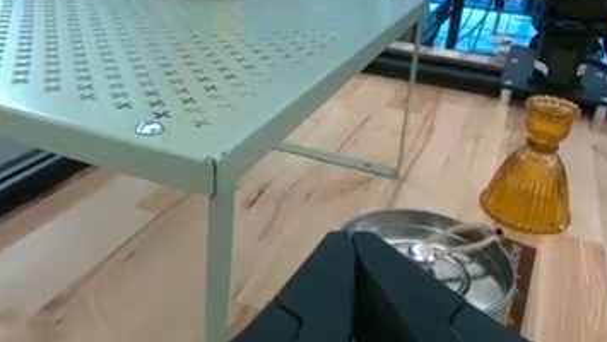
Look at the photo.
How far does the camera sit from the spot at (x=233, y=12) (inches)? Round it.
13 in
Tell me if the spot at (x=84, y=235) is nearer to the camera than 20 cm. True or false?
false
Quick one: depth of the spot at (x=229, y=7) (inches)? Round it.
13 in
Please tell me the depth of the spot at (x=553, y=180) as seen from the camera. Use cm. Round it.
41 cm
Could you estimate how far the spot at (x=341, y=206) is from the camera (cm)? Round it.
43 cm
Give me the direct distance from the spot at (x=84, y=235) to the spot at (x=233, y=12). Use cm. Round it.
18 cm
